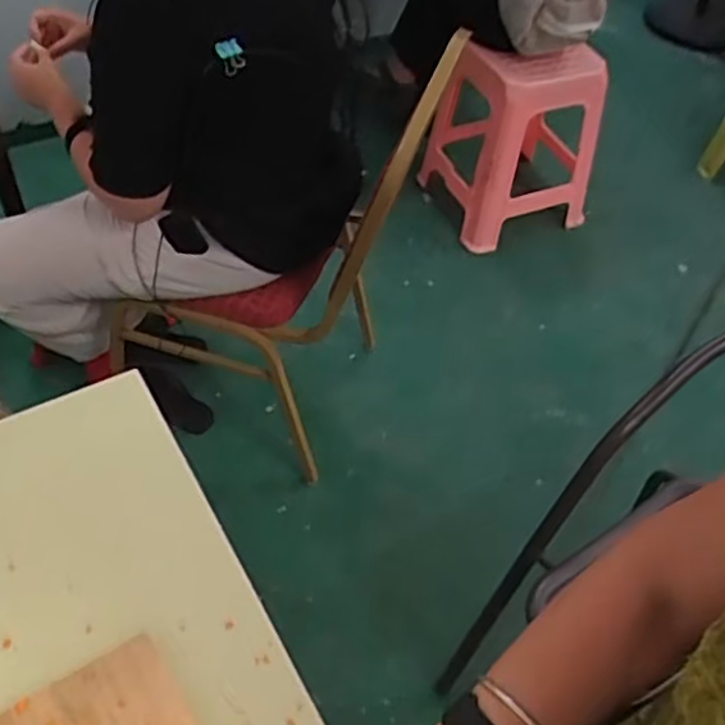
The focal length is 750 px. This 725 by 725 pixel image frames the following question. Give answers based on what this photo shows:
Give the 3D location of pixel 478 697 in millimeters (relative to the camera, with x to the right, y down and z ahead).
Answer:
(70, 201, 451)

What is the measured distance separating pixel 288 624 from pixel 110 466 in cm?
66.9

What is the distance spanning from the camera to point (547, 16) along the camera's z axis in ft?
4.798

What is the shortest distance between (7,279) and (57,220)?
0.121m

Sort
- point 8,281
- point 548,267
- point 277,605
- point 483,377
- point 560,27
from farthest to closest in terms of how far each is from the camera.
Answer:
point 548,267, point 483,377, point 560,27, point 277,605, point 8,281

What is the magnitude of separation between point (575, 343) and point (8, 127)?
5.118ft

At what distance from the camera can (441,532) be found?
1.422 m

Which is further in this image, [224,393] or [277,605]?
[224,393]

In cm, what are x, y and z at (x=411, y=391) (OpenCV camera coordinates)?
(10.8, 6.3, 164.6)

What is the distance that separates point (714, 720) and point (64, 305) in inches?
45.02

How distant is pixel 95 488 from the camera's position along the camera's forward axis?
705 millimetres

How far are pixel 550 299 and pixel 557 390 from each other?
25.7cm

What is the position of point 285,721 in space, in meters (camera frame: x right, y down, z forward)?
(-0.061, 0.281, 0.586)

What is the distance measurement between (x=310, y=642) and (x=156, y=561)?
677 millimetres

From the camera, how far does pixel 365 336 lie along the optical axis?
5.564 ft

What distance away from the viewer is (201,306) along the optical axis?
1214mm

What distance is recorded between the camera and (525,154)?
1.898 metres

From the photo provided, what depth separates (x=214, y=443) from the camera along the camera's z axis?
1509 mm

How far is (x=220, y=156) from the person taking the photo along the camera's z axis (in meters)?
1.056

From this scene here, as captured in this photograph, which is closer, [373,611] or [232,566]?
[232,566]

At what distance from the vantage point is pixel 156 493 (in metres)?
0.712

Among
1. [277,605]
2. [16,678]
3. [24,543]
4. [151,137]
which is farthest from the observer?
[277,605]

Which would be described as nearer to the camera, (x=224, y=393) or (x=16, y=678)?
(x=16, y=678)
